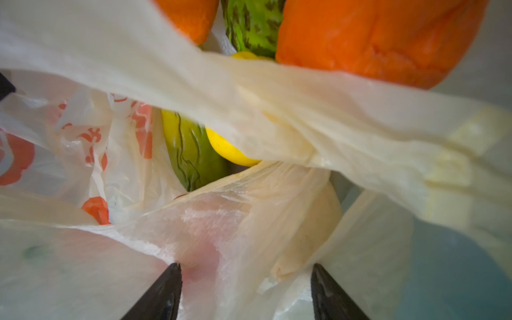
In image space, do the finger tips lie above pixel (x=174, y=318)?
Yep.
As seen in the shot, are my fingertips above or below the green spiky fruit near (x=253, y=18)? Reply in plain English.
In the shot, the fingertips are below the green spiky fruit near (x=253, y=18).
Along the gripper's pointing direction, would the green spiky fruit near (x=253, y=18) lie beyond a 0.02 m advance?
Yep
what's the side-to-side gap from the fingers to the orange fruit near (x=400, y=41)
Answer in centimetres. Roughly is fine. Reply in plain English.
The left-right offset of the orange fruit near (x=400, y=41) with respect to the end effector is 5 cm to the right.
